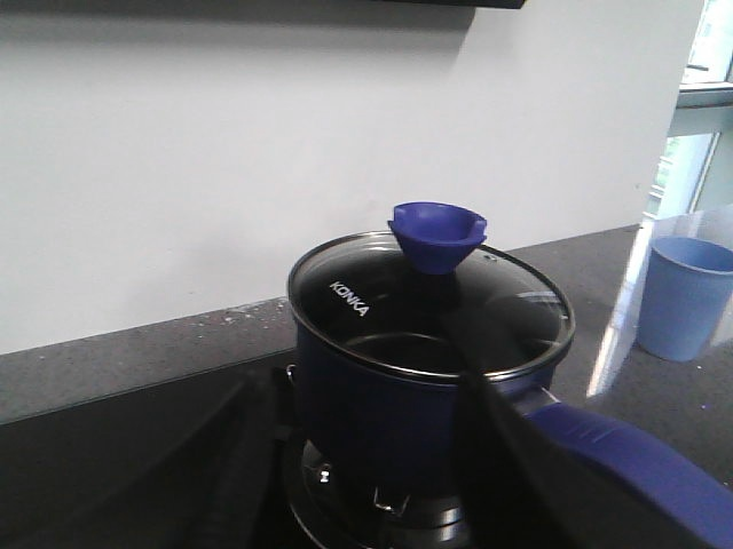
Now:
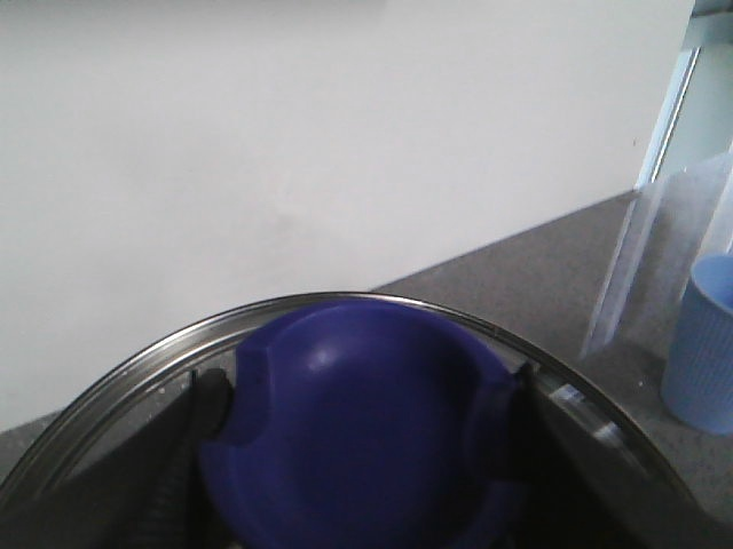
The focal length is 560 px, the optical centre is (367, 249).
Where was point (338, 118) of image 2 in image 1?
[412, 134]
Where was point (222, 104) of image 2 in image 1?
[343, 117]
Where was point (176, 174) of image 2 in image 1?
[310, 158]
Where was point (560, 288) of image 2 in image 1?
[569, 278]
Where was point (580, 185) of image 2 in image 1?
[591, 213]
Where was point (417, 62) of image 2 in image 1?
[467, 102]
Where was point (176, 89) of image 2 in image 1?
[318, 104]
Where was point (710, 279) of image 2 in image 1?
[668, 250]
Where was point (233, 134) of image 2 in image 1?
[346, 137]
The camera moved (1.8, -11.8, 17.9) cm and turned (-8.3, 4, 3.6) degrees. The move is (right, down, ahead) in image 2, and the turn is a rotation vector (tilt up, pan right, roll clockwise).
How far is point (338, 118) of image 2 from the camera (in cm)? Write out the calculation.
In image 1: (412, 134)
Lens distortion: small
Corrected for the turn = (412, 134) rotated by (8.3, -4, -3.6) degrees = (364, 45)
Disparity in y = 45 - 118 = -73 px
Pixels from centre = 45 - 249 = -204 px
Depth = (focal length * move down - pixels from centre * move ahead) / disparity = (560 * (-11.8) - (-204) * 17.9) / (-73) = (-6608 - (-3651.6)) / (-73) = -2956.4 / (-73) = 40.5 cm
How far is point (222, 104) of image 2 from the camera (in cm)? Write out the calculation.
In image 1: (343, 117)
Lens distortion: small
Corrected for the turn = (343, 117) rotated by (8.3, -4, -3.6) degrees = (290, 30)
Disparity in y = 30 - 104 = -74 px
Pixels from centre = 30 - 249 = -219 px
Depth = (focal length * move down - pixels from centre * move ahead) / disparity = (560 * (-11.8) - (-219) * 17.9) / (-74) = (-6608 - (-3920.1)) / (-74) = -2687.9 / (-74) = 36.3 cm
